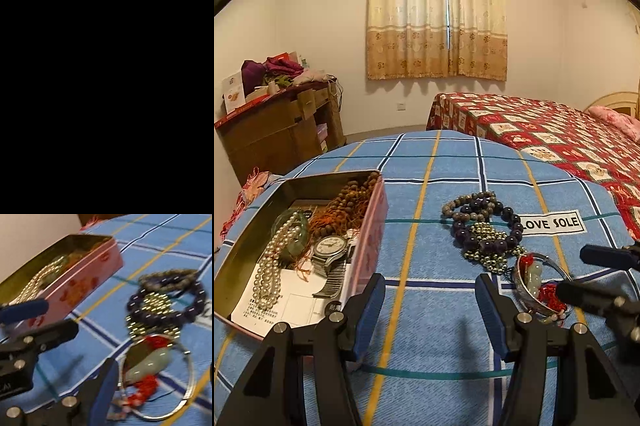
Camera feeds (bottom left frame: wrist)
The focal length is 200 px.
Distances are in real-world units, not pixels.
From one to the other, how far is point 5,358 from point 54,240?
140.6 centimetres

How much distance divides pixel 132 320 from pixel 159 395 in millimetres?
81

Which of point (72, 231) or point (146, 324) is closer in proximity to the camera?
point (146, 324)

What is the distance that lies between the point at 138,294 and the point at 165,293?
29 millimetres

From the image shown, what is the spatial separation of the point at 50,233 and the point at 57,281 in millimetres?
1269

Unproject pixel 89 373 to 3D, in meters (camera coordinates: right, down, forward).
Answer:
(-0.017, 0.048, 0.181)

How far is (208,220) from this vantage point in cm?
29.5

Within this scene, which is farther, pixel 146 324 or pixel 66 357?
pixel 66 357

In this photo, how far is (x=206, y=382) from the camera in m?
0.13

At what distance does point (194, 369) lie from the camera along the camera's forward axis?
0.460ft

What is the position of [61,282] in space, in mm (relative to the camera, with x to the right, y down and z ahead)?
(-56, -44, 240)

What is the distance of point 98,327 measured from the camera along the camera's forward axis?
0.717ft

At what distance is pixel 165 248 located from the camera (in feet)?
0.92

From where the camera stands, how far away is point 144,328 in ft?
0.60

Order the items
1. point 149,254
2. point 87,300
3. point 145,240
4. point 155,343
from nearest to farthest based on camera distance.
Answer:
point 155,343 → point 87,300 → point 149,254 → point 145,240

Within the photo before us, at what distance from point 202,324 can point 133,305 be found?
0.07 meters

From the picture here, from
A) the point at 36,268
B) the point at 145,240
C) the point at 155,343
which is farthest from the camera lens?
the point at 36,268

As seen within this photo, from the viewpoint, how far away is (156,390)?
0.14 m

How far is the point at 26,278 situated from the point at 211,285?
31.2 centimetres

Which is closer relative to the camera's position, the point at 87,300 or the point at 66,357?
the point at 66,357

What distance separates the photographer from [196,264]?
223 millimetres

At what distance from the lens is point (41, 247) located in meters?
1.30

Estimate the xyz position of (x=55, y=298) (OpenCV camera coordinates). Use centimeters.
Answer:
(-6.3, -2.5, 24.1)
